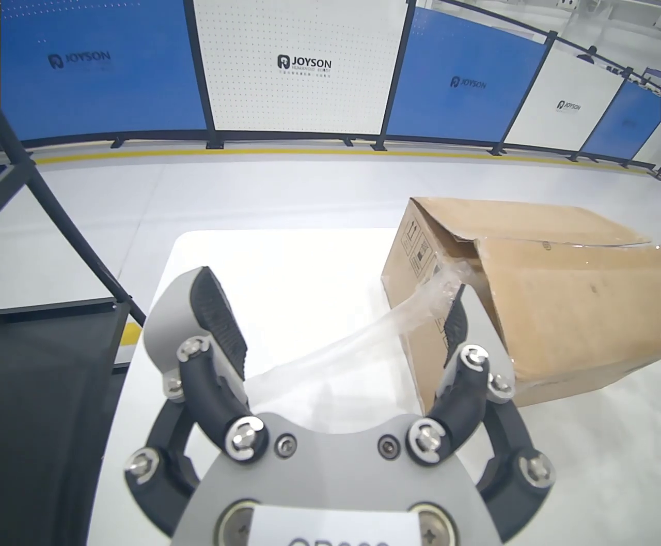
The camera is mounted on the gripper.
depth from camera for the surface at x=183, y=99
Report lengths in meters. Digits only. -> 1.750
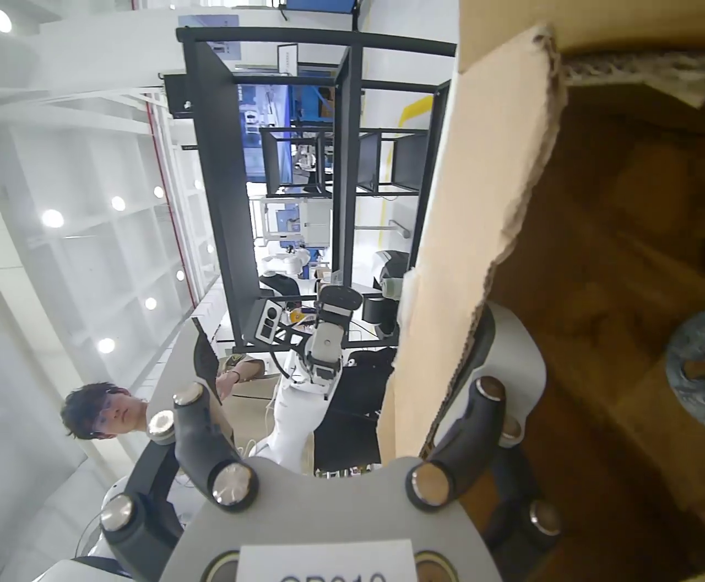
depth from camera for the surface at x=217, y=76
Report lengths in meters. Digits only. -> 0.601
